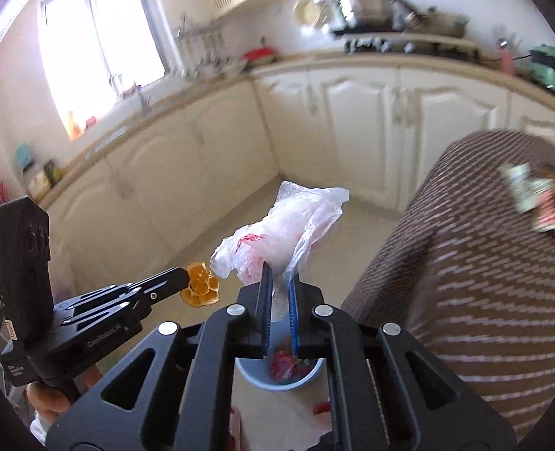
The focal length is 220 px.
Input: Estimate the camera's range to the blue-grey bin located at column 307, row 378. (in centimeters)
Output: 43.8 centimeters
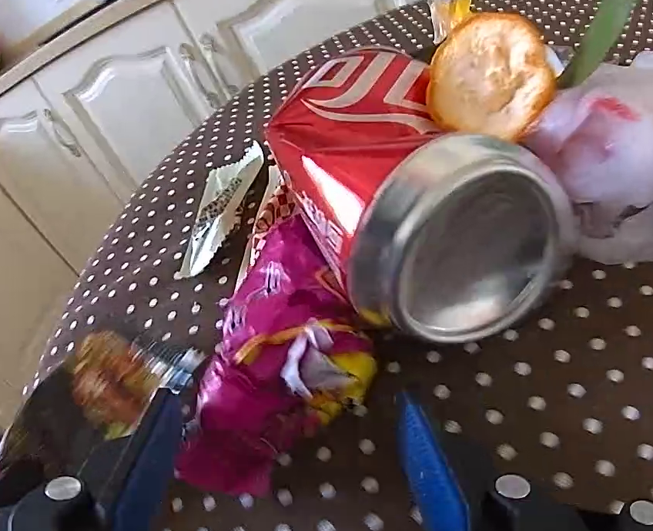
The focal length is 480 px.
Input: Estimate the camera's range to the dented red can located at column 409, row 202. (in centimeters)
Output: 9.8 centimeters
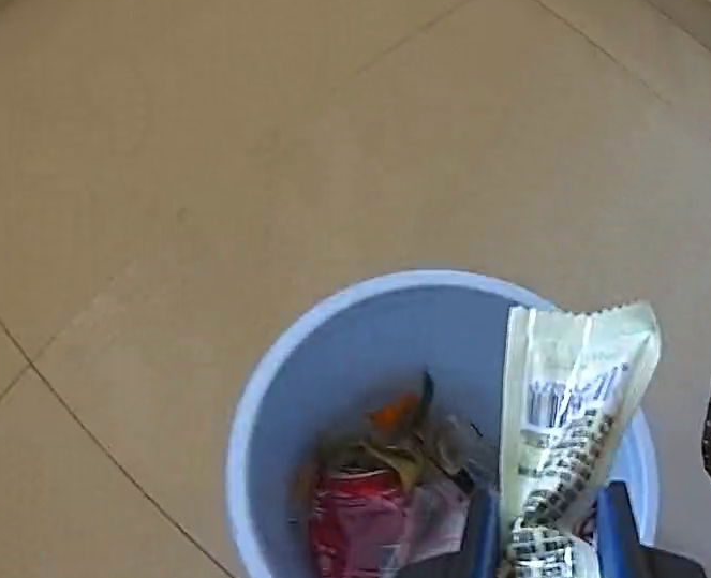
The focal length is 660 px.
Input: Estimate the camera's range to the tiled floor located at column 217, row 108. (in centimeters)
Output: 74.4 centimeters
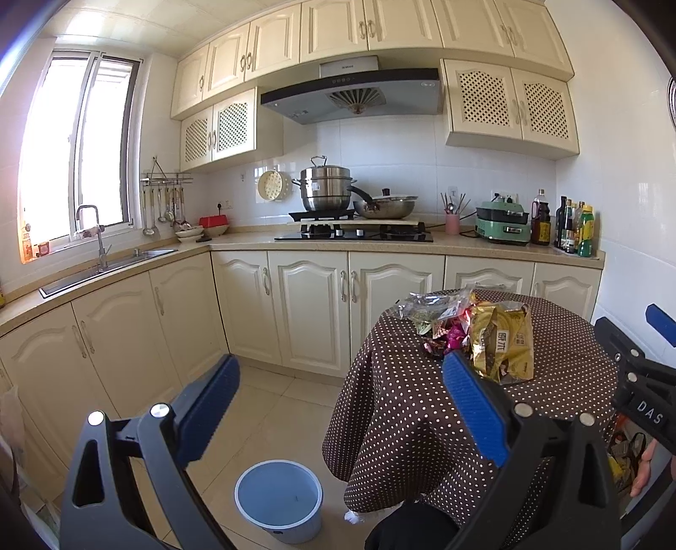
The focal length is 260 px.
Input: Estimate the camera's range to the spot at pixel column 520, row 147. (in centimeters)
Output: 103.7 centimeters
